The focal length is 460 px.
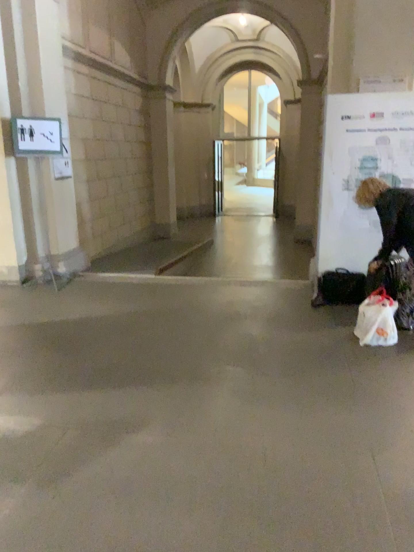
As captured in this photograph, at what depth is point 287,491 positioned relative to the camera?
6.72 feet

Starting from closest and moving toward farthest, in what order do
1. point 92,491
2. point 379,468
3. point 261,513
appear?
1. point 261,513
2. point 92,491
3. point 379,468

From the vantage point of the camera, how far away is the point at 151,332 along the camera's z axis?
3.90 metres

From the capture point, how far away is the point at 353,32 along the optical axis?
422cm

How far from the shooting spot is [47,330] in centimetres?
394

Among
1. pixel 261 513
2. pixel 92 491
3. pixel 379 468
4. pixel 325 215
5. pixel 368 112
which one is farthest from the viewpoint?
pixel 325 215

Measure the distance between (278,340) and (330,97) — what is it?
7.57 ft

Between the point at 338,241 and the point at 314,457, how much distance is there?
8.75 ft

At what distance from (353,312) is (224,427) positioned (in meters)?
2.19

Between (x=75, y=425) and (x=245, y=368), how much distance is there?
1.21 metres

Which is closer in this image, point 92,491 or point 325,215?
point 92,491

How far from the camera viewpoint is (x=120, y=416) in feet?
8.66

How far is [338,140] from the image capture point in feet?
14.0

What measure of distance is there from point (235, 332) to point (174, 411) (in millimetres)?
1308

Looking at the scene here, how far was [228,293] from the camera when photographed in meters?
4.85

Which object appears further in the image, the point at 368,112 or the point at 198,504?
the point at 368,112

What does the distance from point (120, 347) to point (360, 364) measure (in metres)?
1.79

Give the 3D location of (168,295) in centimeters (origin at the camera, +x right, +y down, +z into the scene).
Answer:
(-41, 22, 482)

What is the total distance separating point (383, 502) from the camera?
1.99 m

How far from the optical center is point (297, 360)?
3.34 m

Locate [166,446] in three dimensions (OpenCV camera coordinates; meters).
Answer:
(-0.22, 0.89, 2.38)

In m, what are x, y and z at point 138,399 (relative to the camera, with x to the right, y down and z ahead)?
(-0.43, 0.76, 2.82)

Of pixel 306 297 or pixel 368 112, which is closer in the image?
pixel 368 112
